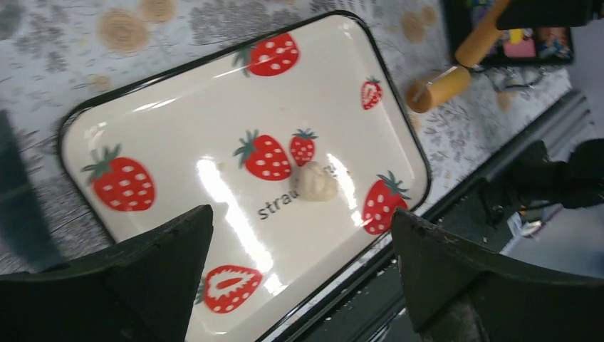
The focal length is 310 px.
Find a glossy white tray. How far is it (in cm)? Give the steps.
Position in the image: (202, 139)
Endpoints: (200, 60), (303, 300)
Apparent span = √((303 − 200)² + (300 − 60)²) = 261 px
Actual span ≈ 27.2 cm
Depth = focal length × actual span ÷ apparent span = 310 × 27.2 ÷ 261 = 32.3 cm
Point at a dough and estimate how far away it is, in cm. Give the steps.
Position in the image: (318, 184)
Endpoints: (317, 163), (317, 201)
Apparent span = 201 − 163 = 38 px
Actual span ≈ 4.0 cm
Depth = focal length × actual span ÷ apparent span = 310 × 4.0 ÷ 38 = 32.6 cm
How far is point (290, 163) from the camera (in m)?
0.337
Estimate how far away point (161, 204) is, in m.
0.280
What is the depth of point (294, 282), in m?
0.332
